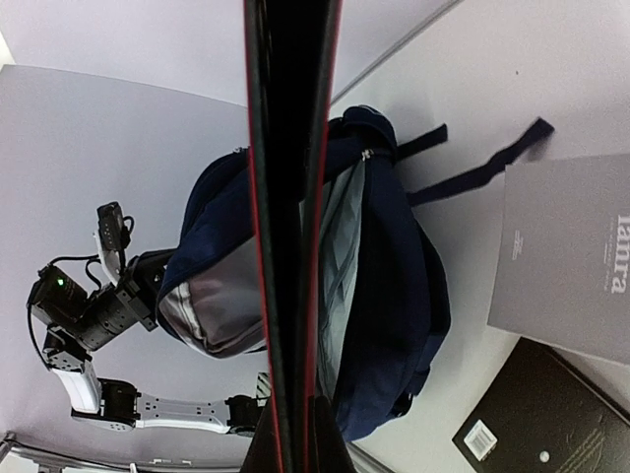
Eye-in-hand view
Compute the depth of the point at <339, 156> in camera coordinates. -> The depth is 36.3 centimeters.
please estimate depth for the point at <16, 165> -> Its depth is about 65.3 centimeters.
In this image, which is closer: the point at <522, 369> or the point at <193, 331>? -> Looks like the point at <522, 369>.
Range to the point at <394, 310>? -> Looks like 28.0 centimeters.
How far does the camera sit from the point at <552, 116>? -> The camera is 27.3 centimeters from the point at <552, 116>.
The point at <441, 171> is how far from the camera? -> The camera is 43.0 centimeters from the point at <441, 171>.
